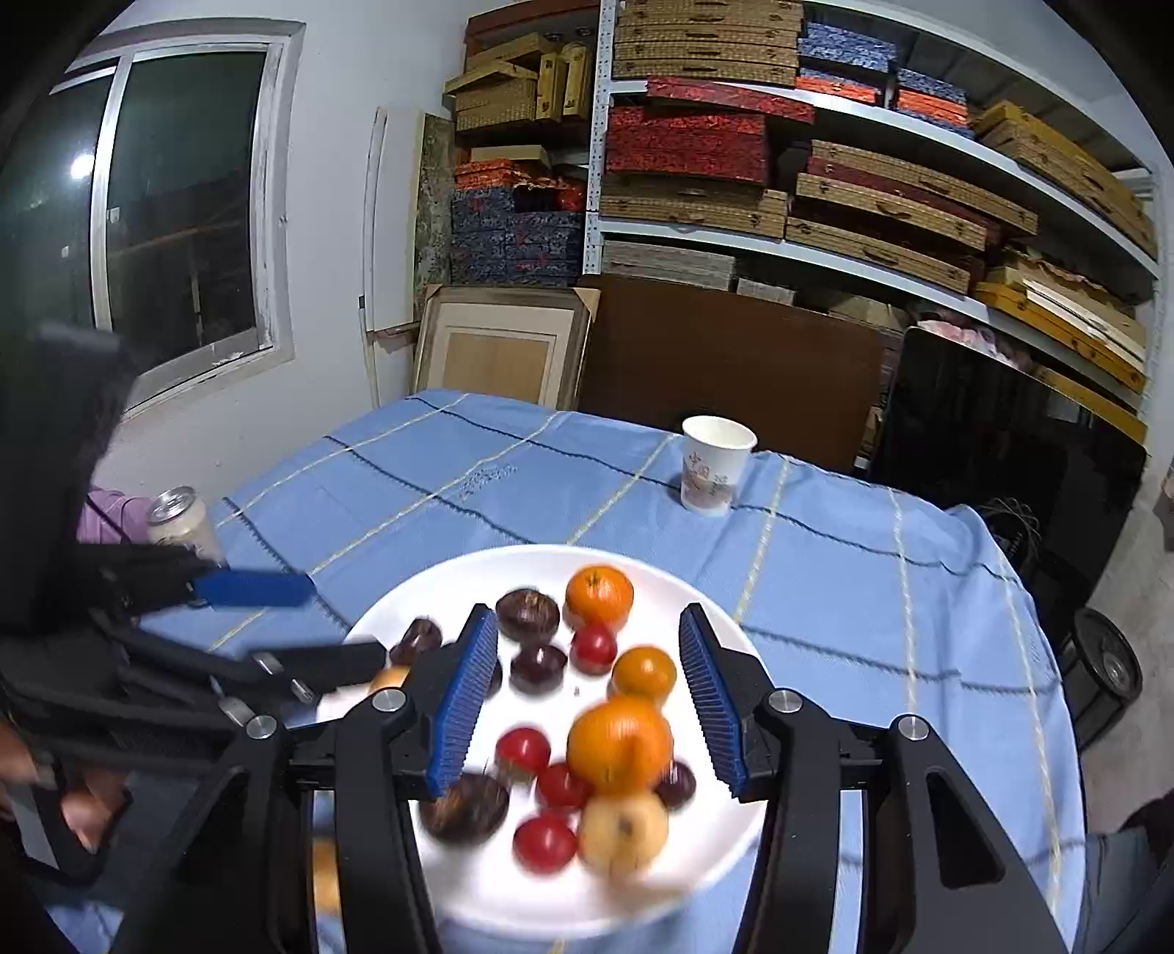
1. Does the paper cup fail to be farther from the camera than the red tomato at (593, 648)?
no
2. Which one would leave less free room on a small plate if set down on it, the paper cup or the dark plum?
the paper cup
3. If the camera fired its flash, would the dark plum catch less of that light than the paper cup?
no
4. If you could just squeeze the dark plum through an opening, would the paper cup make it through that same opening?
no
